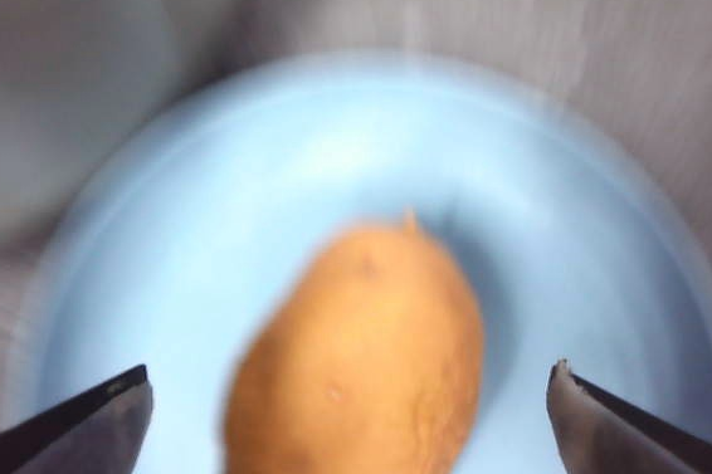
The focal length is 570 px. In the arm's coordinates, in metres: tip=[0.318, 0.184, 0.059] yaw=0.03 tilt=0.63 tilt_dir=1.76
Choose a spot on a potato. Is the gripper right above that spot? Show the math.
Potato: pixel (355, 400)
Going straight down, the gripper lands at: (351, 380)
Error right in the picture ≈ 0.002 m
Error up in the picture ≈ -0.005 m
Picture right, in the arm's axes = (cos(yaw), sin(yaw)) = (cos(0.03), sin(0.03)) = (1.000, 0.030)
Picture up, in the arm's axes = (-sin(yaw), cos(yaw)) = (-0.030, 1.000)
Move = error right × picture right + error up × picture up = 0.002 × (1.000, 0.030) + (-0.005) × (-0.030, 1.000) = (0.002, -0.005) m
Goal = tip + move = (0.318, 0.184) + (0.002, -0.005) = (0.320, 0.179) m
Distance to move = √(0.002² + (-0.005)²) = 0.005 m
Lined up (within 0.02 m)? 0.005 < 0.02, so yes
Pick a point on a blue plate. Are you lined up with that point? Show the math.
Blue plate: pixel (569, 198)
Going straight down, the gripper lands at: (351, 380)
Error right in the picture ≈ 0.063 m
Error up in the picture ≈ 0.057 m
Picture right, in the arm's axes = (cos(yaw), sin(yaw)) = (cos(0.03), sin(0.03)) = (1.000, 0.030)
Picture up, in the arm's axes = (-sin(yaw), cos(yaw)) = (-0.030, 1.000)
Move = error right × picture right + error up × picture up = 0.063 × (1.000, 0.030) + 0.057 × (-0.030, 1.000) = (0.061, 0.059) m
Goal = tip + move = (0.318, 0.184) + (0.061, 0.059) = (0.379, 0.243) m
Distance to move = √(0.061² + 0.059²) = 0.085 m
Lined up (within 0.02 m)? 0.085 ≥ 0.02, so no
